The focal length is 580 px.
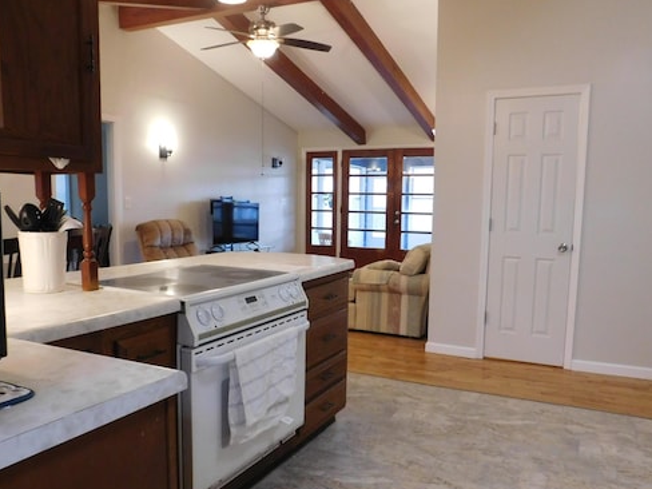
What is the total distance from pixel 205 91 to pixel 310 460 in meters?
6.16

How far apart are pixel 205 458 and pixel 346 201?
8.02 m

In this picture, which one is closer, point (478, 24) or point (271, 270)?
point (271, 270)

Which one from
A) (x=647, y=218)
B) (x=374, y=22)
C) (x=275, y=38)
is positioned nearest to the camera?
(x=647, y=218)

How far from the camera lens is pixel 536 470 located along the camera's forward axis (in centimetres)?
270

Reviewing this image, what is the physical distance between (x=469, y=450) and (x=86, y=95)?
2.39 metres

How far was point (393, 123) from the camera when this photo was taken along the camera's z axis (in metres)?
9.30

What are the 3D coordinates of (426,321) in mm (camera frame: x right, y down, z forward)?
(944, 722, 5374)

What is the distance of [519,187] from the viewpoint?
450 cm

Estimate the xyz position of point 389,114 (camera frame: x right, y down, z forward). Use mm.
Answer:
(967, -1984, 8926)

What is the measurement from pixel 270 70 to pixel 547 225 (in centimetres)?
484

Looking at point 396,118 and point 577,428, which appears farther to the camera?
point 396,118

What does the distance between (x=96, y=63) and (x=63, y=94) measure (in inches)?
6.5

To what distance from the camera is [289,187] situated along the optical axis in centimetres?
996

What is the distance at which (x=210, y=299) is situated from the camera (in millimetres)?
2150

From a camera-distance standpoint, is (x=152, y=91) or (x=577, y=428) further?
(x=152, y=91)

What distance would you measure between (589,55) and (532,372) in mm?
2336

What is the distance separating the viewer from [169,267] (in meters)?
2.86

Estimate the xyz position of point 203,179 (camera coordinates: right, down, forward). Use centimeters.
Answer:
(-167, -88, 786)

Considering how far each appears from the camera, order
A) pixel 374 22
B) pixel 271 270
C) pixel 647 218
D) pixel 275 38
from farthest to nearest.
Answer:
pixel 374 22
pixel 275 38
pixel 647 218
pixel 271 270

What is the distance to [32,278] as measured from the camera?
2.02m

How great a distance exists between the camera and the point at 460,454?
2861 mm

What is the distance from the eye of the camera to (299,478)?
8.48ft
